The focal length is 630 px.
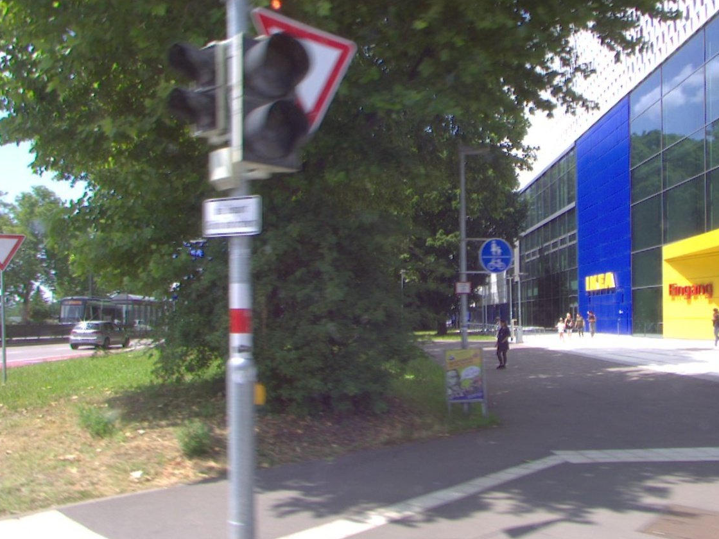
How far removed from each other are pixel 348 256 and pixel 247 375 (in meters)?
2.21

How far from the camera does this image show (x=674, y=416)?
1010 centimetres

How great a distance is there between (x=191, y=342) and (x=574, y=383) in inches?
424

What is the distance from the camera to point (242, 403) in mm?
8736

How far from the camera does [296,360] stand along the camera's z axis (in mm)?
8434

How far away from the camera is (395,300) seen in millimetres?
9570

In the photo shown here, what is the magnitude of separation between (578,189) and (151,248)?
45654 mm

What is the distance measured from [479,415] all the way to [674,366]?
37.5ft

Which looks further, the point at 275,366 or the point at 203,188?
the point at 203,188

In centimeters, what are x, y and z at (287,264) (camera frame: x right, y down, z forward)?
(-96, -6, 889)

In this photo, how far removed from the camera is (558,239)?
5578cm

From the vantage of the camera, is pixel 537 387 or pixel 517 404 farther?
pixel 537 387

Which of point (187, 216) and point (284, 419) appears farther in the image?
point (187, 216)

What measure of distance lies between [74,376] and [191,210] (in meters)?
6.15

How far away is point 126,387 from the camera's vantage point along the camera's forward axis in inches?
446

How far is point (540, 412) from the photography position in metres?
11.6

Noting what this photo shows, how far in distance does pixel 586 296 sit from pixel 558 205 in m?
11.1

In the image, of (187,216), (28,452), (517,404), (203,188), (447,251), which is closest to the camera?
(28,452)

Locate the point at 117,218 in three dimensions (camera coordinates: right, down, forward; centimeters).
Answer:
(-338, -67, 942)

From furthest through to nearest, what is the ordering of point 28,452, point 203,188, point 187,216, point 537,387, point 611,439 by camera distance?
point 537,387 > point 187,216 > point 203,188 > point 611,439 > point 28,452

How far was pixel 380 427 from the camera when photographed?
8.87 m

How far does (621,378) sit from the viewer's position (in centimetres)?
1653

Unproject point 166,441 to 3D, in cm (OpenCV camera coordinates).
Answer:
(-217, 188, 731)
